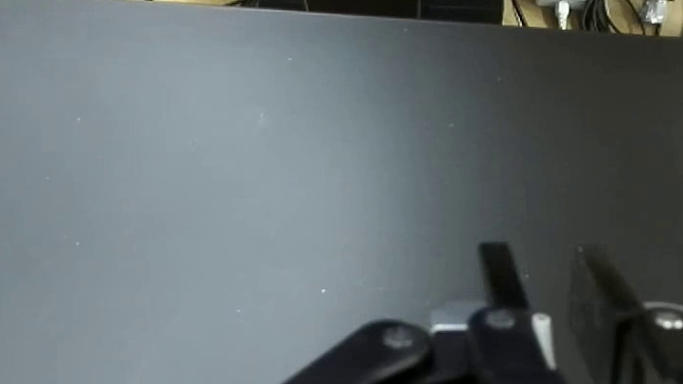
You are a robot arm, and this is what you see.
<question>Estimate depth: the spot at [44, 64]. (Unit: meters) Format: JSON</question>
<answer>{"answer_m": 0.325}</answer>
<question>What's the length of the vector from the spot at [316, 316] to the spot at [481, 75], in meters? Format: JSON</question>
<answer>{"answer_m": 0.124}</answer>
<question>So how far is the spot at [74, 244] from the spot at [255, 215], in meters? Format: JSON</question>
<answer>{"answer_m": 0.071}</answer>
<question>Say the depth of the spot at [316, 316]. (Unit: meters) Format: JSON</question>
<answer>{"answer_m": 0.269}</answer>
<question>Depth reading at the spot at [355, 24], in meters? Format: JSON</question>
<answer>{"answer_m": 0.318}</answer>
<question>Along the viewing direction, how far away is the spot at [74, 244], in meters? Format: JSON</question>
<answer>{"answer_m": 0.291}</answer>
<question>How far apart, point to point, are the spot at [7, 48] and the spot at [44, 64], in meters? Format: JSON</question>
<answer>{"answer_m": 0.019}</answer>
